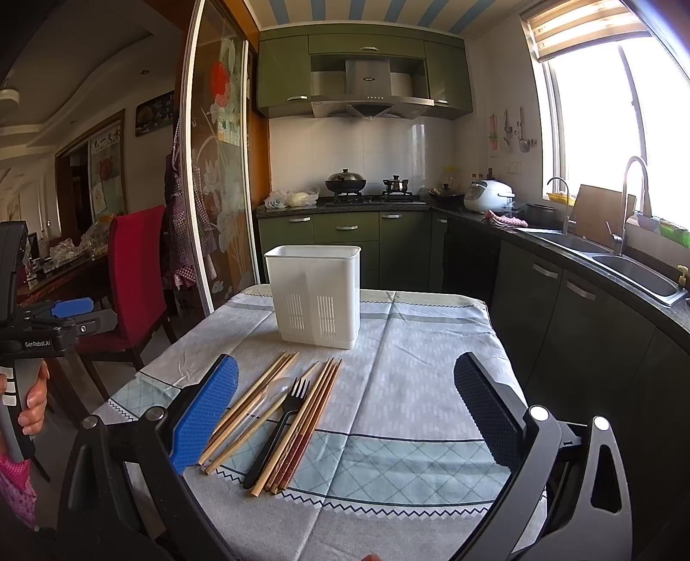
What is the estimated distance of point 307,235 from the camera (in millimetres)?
1867

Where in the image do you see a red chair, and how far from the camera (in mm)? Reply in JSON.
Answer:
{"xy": [138, 266], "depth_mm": 932}

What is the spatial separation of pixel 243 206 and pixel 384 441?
5.432 feet

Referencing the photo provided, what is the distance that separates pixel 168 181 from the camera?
1.076 m

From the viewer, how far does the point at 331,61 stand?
1616 millimetres

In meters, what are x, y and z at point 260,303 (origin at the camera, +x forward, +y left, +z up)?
(0.608, 0.195, -0.044)

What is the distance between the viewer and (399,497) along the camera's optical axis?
189 millimetres

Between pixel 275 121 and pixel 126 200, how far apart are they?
75.53 inches

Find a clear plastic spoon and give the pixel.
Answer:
(276, 390)

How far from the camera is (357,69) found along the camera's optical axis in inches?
63.15

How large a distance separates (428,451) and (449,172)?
2458 millimetres

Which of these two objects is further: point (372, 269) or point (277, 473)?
point (372, 269)

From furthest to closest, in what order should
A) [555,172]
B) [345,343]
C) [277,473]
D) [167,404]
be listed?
[555,172]
[345,343]
[167,404]
[277,473]

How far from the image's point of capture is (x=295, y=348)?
1.432ft

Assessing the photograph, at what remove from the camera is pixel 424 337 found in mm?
446

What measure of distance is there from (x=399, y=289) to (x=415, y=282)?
144mm

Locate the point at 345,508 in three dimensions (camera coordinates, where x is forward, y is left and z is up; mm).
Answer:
(182, -2, -207)

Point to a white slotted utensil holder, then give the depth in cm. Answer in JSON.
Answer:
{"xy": [317, 293], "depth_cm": 39.7}

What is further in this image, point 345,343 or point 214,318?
point 214,318

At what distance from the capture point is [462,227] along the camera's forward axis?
1.348 metres

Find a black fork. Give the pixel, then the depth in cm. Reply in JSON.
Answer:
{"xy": [280, 426], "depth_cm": 27.9}

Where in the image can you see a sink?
(634, 272)
